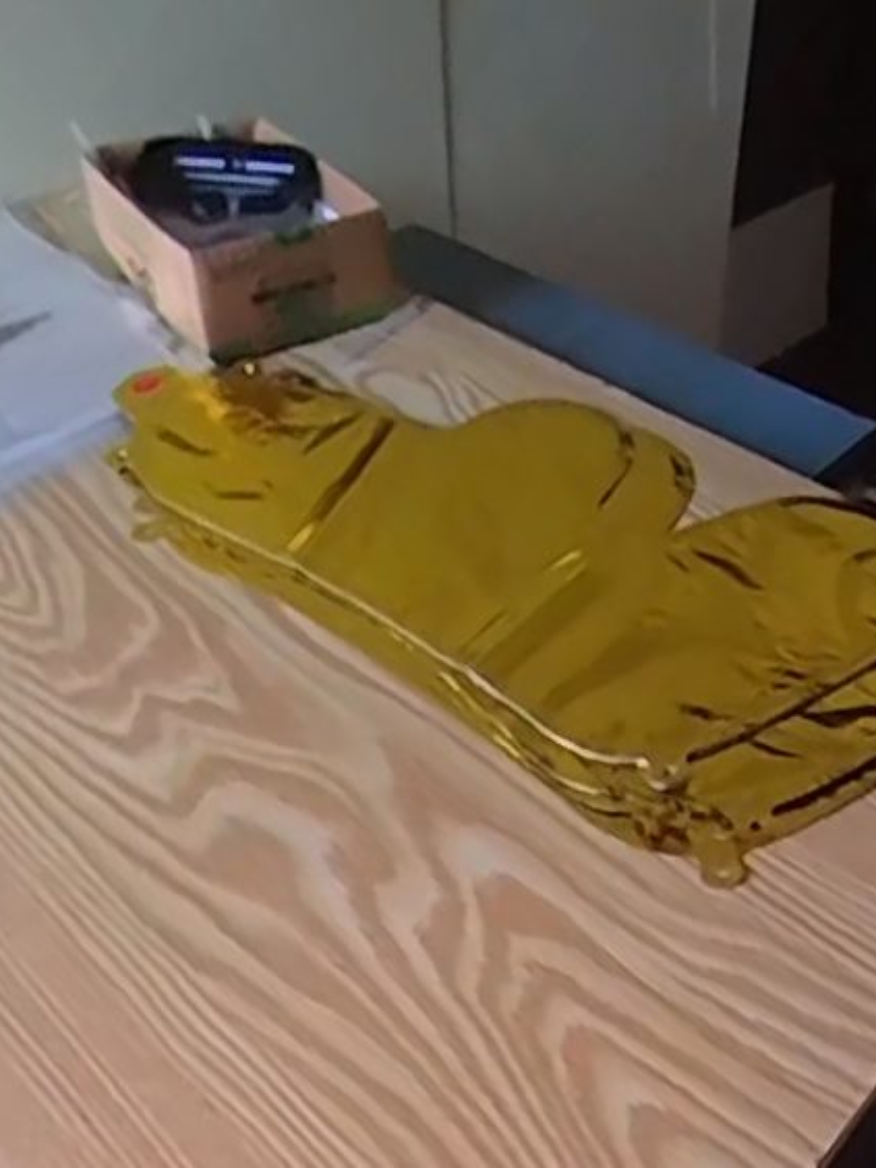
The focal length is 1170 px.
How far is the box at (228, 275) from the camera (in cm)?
72.2
